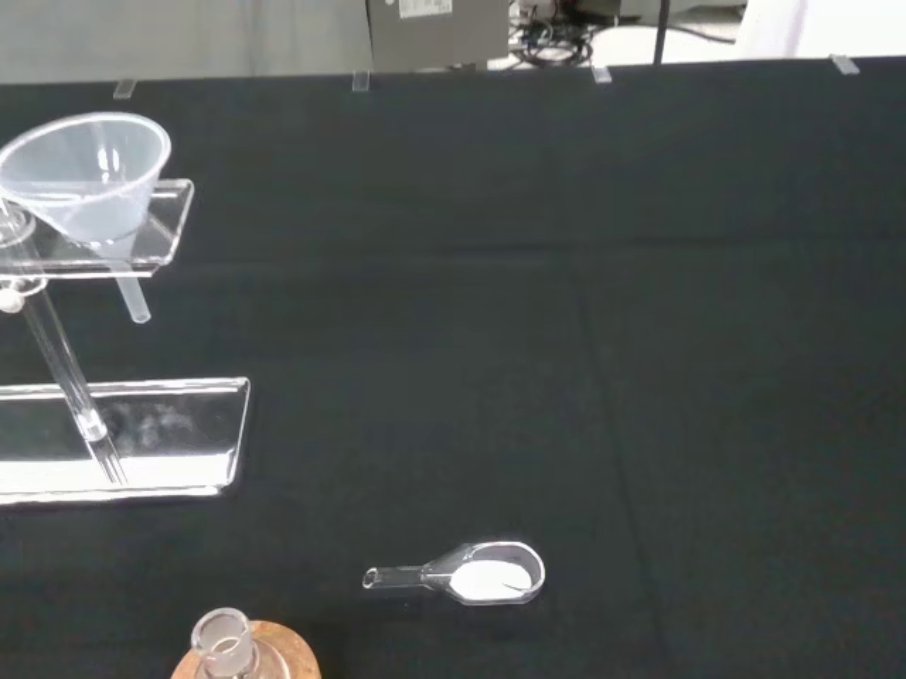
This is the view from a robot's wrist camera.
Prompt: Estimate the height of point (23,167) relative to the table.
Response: Approximately 210 mm

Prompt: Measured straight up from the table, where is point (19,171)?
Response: Approximately 210 mm

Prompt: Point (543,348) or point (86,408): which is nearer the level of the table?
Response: Point (543,348)

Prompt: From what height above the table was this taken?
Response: Approximately 467 mm

